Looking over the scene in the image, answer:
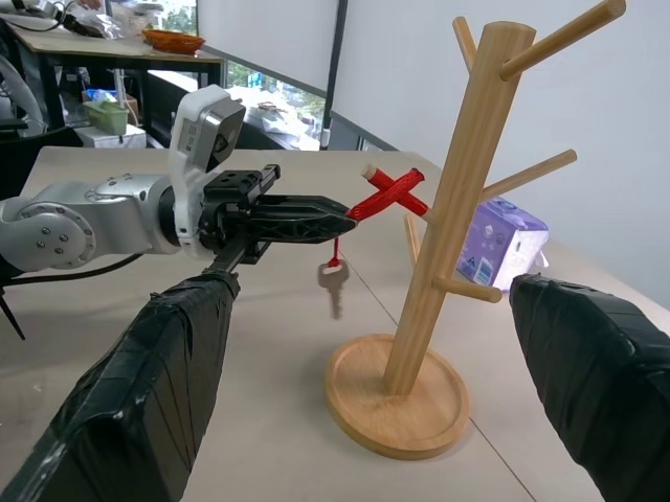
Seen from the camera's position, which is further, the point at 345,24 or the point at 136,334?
the point at 345,24

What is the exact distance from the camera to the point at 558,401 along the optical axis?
3.17 inches

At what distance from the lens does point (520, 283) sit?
0.098 metres

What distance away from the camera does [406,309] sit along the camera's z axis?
30.9 centimetres

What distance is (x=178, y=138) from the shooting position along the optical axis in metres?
0.262

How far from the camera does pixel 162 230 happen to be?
30.3cm

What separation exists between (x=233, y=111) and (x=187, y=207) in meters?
0.071

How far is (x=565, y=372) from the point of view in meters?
0.078

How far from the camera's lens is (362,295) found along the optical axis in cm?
47.6

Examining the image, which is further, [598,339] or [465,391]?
[465,391]

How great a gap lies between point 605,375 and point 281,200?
24.5 centimetres

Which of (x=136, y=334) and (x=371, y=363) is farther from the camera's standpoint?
(x=371, y=363)

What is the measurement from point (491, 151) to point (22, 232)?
315mm

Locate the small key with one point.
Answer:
[334, 282]

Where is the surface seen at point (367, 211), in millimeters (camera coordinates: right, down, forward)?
(24, -24, 260)

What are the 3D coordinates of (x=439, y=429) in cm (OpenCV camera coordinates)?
(8.7, 14.2, 32.5)

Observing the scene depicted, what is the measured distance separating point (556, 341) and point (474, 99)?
0.188 meters

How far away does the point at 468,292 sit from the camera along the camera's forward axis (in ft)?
0.769
